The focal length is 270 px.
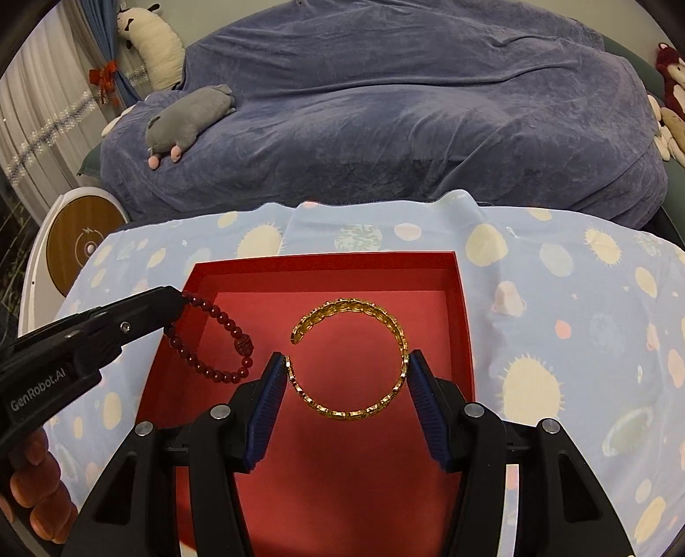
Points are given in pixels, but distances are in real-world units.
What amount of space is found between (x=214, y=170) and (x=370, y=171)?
0.50 meters

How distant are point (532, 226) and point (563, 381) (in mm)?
182

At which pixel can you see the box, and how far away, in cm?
(463, 312), 16.5 cm

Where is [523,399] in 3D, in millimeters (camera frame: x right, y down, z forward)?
(134, 88, 155)

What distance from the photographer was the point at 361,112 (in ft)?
2.17

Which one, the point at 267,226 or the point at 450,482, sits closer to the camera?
the point at 450,482

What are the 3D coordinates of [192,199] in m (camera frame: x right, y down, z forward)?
(-0.534, -0.285, 0.843)

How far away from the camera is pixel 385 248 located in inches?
10.98

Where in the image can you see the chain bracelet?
[355,360]

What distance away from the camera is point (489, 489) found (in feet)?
0.14

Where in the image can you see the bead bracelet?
(213, 343)

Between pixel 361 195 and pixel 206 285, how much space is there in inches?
23.23

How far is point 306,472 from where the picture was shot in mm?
159

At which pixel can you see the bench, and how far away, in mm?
(567,303), 197 mm

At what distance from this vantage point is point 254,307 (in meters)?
0.26

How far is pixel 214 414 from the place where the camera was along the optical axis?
0.07 metres

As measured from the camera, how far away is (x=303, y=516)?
137mm

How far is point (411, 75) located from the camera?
2.550ft

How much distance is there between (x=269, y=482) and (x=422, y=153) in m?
0.72

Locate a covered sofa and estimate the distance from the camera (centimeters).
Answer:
(390,104), 66.2 centimeters

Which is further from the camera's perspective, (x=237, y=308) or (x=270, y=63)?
(x=270, y=63)

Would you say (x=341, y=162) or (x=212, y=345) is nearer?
(x=212, y=345)
